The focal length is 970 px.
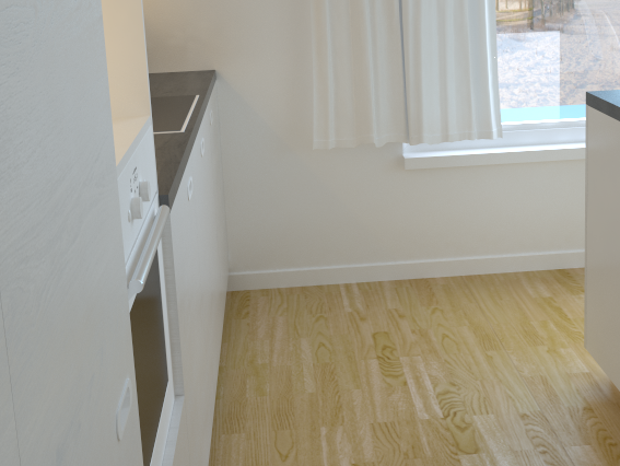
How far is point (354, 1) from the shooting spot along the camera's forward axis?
149 inches

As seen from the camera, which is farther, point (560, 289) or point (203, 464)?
point (560, 289)

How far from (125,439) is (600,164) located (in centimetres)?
197

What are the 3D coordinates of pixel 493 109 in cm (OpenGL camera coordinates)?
(76, 51, -395)

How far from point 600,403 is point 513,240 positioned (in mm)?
1232

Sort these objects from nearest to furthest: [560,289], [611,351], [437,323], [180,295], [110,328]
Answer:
[110,328]
[180,295]
[611,351]
[437,323]
[560,289]

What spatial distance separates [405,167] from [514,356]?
974mm

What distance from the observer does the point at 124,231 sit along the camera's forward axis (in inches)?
60.5

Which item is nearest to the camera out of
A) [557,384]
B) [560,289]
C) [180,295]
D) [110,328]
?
[110,328]

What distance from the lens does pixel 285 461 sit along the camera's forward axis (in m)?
2.84

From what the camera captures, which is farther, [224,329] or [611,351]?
[224,329]

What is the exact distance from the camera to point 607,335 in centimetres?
297

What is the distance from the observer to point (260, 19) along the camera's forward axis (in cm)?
386

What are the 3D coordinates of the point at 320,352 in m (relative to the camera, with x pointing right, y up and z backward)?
(0.04, -0.43, -3.53)

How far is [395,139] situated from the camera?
12.9 feet

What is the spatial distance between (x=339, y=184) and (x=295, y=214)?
0.74 feet

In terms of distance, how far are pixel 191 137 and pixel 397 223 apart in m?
1.67

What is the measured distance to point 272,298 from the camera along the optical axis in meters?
4.08

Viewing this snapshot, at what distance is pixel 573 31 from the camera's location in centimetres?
403

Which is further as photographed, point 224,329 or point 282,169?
point 282,169

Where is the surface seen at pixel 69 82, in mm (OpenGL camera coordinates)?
(-268, 168, -1075)

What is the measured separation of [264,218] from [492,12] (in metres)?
1.28

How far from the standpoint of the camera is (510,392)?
3161 millimetres
